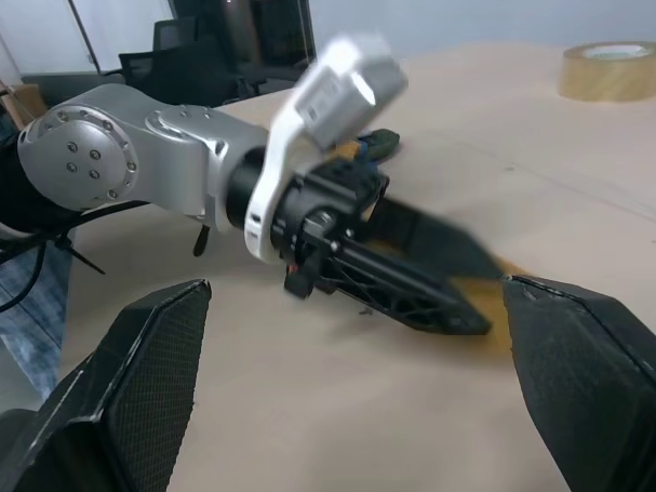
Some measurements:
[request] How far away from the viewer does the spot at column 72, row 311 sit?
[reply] Approximately 0.287 m.
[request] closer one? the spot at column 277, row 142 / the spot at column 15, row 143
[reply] The spot at column 277, row 142.
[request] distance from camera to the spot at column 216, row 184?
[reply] Approximately 0.218 m.
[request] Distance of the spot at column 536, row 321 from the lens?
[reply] Approximately 0.086 m.
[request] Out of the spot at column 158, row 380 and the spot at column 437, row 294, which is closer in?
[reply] The spot at column 158, row 380.
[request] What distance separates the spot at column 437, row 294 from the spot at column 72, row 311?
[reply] Approximately 0.250 m.
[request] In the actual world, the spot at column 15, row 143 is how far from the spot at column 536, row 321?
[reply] Approximately 0.268 m.
